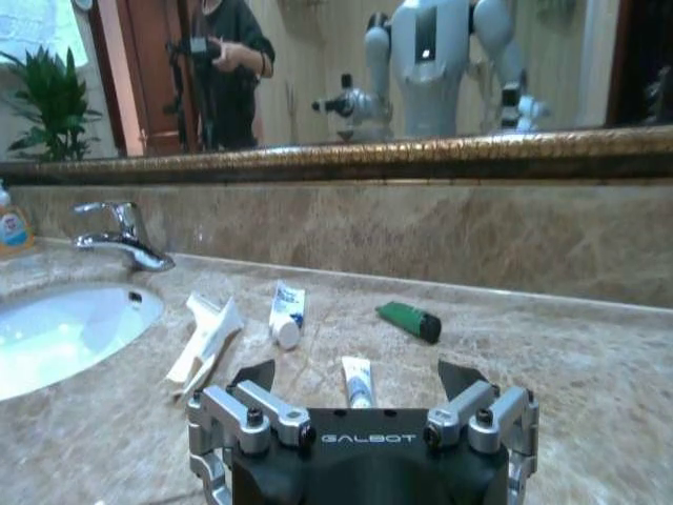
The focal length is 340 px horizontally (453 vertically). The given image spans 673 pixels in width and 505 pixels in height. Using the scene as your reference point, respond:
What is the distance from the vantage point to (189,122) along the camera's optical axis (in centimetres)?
166.3

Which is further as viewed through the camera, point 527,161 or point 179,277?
point 179,277

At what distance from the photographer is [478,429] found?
0.402ft

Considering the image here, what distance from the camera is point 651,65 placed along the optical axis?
117.9 centimetres

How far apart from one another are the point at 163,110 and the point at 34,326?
1.946 m

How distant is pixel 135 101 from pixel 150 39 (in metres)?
0.345

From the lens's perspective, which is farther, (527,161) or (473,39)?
(473,39)

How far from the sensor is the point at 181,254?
81.3cm

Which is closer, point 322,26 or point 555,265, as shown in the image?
point 555,265

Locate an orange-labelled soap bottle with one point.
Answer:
(13, 226)

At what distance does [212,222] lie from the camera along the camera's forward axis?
0.753 metres

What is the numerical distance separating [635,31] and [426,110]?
75.1cm

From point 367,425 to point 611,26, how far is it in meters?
1.920

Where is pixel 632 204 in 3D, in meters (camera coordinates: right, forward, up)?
(0.373, 0.435, 0.054)

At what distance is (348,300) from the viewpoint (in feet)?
1.808

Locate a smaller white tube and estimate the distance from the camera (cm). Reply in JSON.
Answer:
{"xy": [358, 377], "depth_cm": 37.7}

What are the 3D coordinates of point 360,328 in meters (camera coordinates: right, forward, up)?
(0.028, 0.482, -0.071)

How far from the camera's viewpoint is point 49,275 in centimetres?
78.7

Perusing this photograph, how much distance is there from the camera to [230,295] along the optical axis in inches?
24.07
